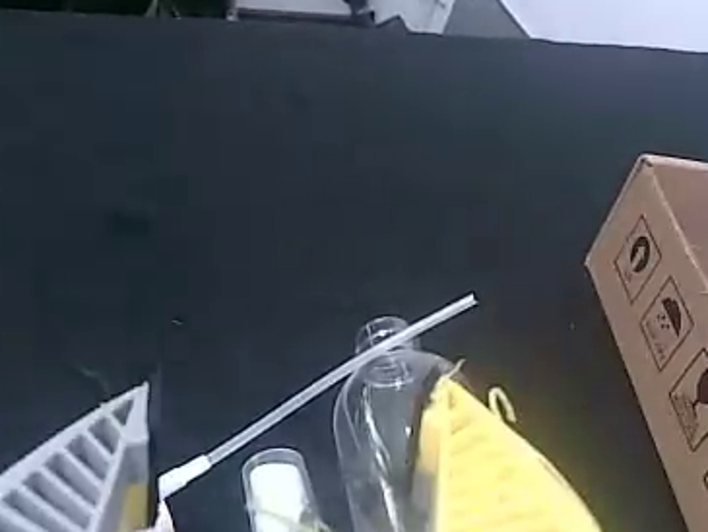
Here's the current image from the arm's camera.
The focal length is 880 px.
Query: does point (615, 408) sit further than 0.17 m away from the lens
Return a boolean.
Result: True
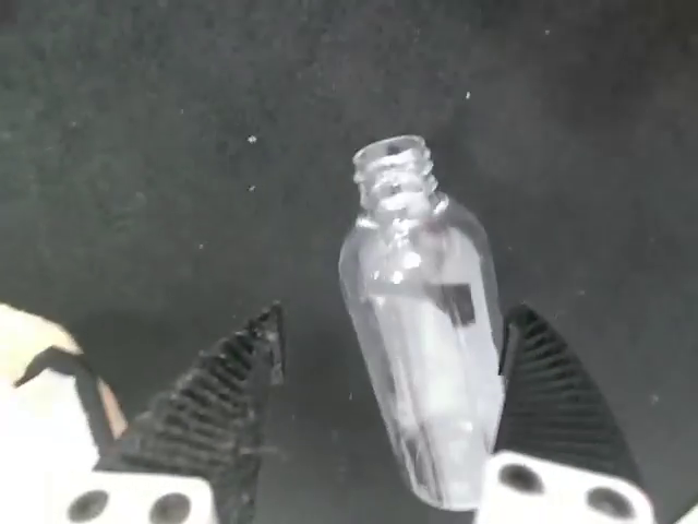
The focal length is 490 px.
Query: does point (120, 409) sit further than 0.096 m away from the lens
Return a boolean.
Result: True
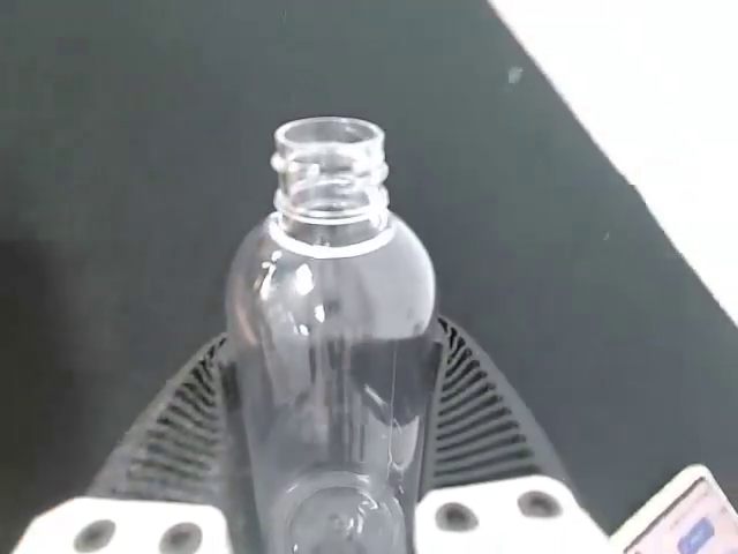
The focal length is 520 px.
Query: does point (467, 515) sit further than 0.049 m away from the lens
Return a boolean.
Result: True
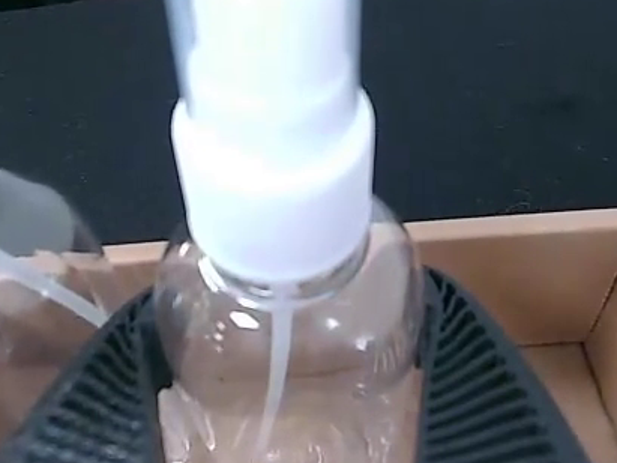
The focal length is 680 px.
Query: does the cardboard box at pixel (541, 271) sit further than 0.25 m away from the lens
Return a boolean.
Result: False
